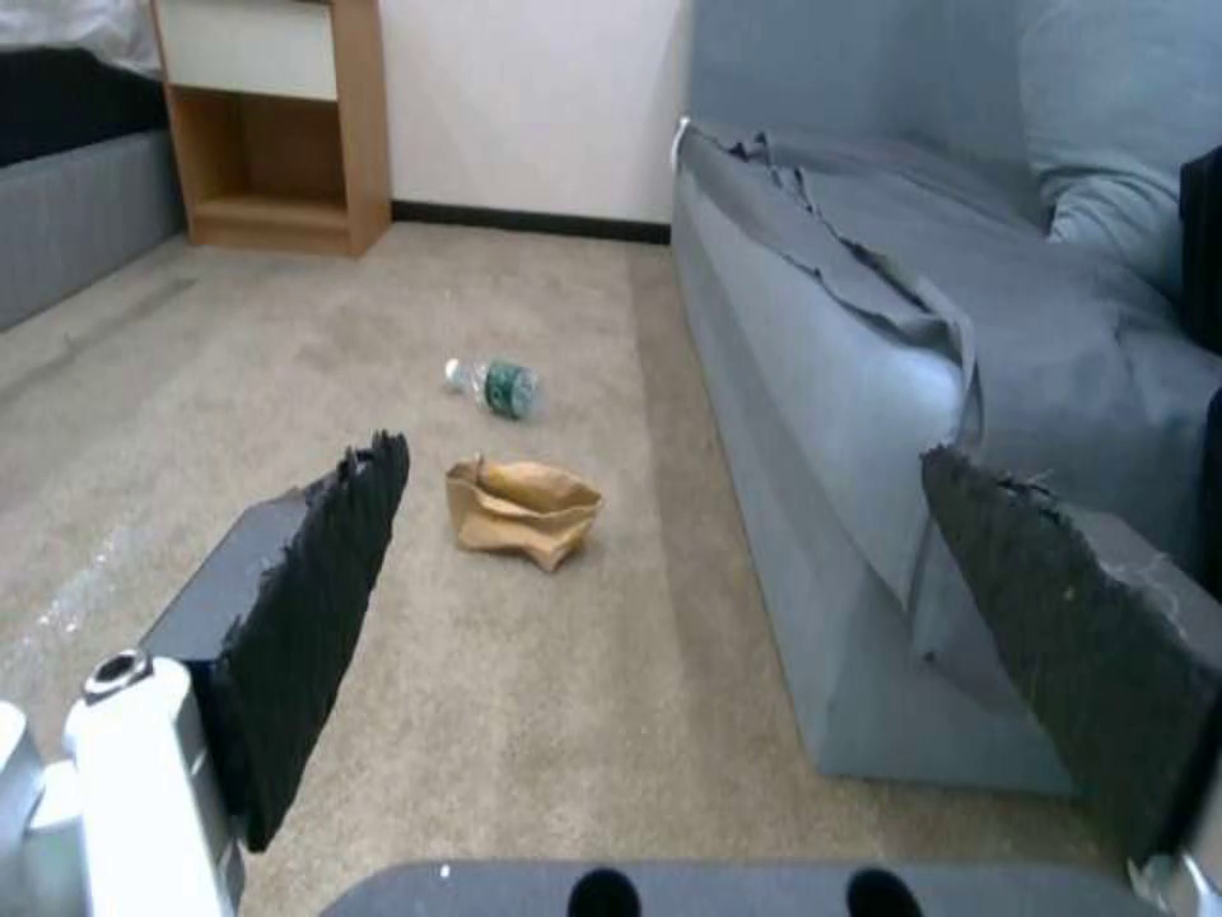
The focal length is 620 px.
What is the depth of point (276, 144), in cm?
171.8
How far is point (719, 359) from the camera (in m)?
1.001
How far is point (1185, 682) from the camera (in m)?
0.070
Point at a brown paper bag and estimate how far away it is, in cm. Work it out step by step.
Position in the image: (528, 507)
Edges: (446, 490), (587, 530)
Size in pixels = √((587 − 446)² + (530 − 490)²) = 147 px
True size ≈ 17.0 cm
Depth = focal length × true size / size in pixels = 620 × 17.0 / 147 = 71.7 cm
